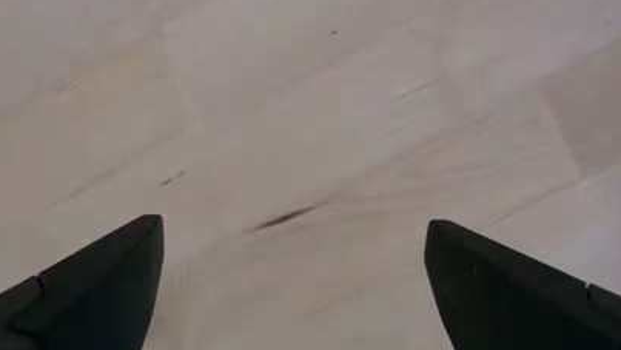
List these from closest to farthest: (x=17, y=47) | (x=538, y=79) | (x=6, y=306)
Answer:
1. (x=6, y=306)
2. (x=17, y=47)
3. (x=538, y=79)

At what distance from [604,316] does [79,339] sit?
0.069m

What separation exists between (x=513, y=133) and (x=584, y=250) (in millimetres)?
61

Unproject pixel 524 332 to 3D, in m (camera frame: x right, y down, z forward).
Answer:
(0.031, 0.023, 0.079)

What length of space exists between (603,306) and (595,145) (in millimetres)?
182

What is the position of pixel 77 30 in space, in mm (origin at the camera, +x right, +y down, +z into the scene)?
(-100, -62, 201)

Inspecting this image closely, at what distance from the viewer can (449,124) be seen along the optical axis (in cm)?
22.4

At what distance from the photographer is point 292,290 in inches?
8.75

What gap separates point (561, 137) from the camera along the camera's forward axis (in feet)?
0.755

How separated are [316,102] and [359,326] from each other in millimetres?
100

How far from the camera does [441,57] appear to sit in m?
0.221

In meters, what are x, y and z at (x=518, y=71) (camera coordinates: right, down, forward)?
(0.088, -0.045, 0.225)

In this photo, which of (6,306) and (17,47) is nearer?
(6,306)

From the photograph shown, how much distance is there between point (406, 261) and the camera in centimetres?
22.7

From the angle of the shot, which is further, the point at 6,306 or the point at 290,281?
the point at 290,281

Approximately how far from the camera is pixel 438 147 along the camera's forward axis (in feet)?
0.735

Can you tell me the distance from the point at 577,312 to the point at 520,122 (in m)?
0.171

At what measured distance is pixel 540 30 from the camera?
0.737ft

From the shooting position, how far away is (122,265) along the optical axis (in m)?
0.079

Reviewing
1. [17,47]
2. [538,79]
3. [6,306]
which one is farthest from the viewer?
[538,79]

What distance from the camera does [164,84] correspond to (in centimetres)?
20.7

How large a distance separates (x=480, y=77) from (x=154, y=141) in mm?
143
